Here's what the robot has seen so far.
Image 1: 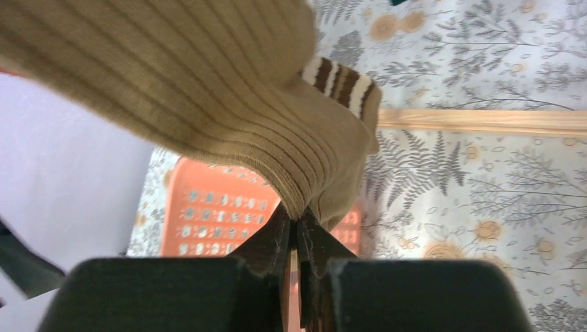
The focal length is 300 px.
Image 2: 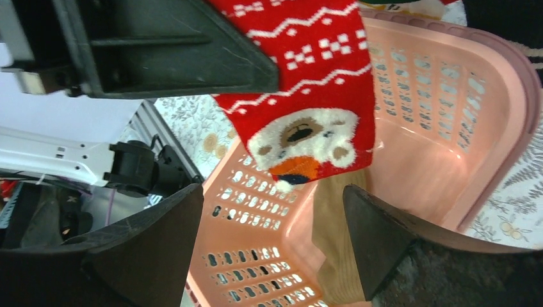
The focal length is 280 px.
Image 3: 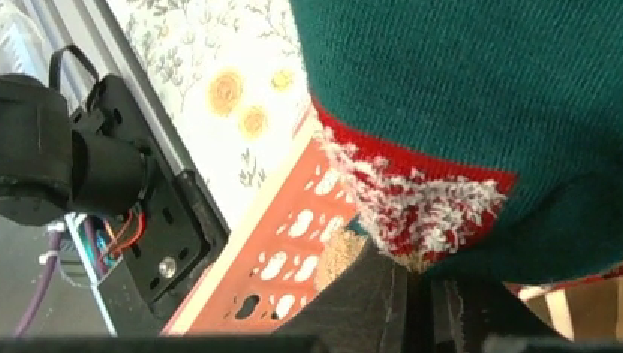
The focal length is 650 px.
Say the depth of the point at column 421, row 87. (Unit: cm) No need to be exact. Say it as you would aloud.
eight centimetres
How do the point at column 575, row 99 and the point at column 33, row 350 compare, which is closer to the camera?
the point at column 33, row 350
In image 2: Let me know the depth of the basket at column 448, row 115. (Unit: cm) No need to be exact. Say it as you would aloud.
twenty-seven centimetres
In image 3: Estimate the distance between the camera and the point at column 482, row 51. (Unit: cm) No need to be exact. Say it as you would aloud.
eight centimetres
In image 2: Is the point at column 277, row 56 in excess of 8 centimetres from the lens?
yep
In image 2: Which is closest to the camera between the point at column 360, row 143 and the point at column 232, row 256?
the point at column 360, row 143
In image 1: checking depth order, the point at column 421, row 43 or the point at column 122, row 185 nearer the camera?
the point at column 421, row 43
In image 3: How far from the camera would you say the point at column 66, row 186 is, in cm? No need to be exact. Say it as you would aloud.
forty-seven centimetres
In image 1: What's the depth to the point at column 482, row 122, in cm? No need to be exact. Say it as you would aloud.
twenty-seven centimetres
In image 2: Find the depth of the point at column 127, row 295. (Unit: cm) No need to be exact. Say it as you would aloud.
seven centimetres
